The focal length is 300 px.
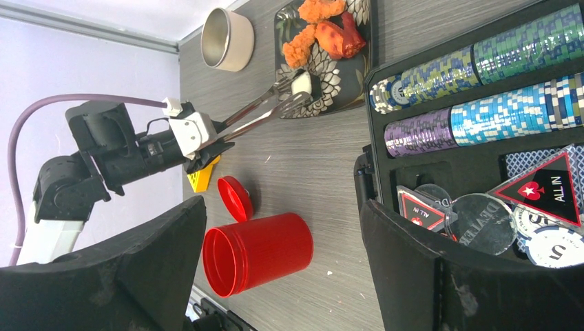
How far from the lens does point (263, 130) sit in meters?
0.599

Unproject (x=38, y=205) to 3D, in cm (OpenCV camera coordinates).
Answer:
(-31.4, 4.5, 37.1)

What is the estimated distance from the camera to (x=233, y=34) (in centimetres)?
57.1

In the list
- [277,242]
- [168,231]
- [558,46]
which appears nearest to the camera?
[168,231]

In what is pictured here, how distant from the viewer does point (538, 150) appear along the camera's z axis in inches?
9.63

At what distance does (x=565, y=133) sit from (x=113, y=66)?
3.220 feet

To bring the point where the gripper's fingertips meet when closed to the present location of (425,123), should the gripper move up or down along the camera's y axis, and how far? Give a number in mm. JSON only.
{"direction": "up", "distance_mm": 63}

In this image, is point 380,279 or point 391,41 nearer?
point 380,279

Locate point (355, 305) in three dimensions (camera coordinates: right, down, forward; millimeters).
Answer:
(101, 207, 450)

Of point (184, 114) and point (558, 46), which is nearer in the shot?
point (558, 46)

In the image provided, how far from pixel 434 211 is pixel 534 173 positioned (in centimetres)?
9.1

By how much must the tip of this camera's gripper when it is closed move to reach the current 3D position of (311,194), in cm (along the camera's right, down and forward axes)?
(4.3, 2.4, 35.8)

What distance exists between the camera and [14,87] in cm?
70.9

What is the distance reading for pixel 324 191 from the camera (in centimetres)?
48.6

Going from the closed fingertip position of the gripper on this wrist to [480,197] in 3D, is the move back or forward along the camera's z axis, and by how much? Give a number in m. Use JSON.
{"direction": "forward", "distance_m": 0.119}

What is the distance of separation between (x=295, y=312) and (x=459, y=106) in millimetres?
449

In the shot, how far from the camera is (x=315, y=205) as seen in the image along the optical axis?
50.1 cm

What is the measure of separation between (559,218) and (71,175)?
515mm

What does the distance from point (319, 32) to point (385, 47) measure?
10.5 centimetres

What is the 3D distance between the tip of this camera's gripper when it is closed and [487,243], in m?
0.220

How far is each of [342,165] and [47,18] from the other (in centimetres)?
81.4

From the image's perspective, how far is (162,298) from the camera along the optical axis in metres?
0.098

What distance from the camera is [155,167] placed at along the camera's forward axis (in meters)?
0.434

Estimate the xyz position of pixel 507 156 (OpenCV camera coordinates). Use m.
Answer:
(0.195, -0.011, 0.263)

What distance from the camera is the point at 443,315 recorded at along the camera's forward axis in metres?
0.071

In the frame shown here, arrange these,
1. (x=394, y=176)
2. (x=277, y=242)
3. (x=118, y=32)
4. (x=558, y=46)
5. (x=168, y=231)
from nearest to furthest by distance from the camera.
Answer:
1. (x=168, y=231)
2. (x=558, y=46)
3. (x=394, y=176)
4. (x=277, y=242)
5. (x=118, y=32)
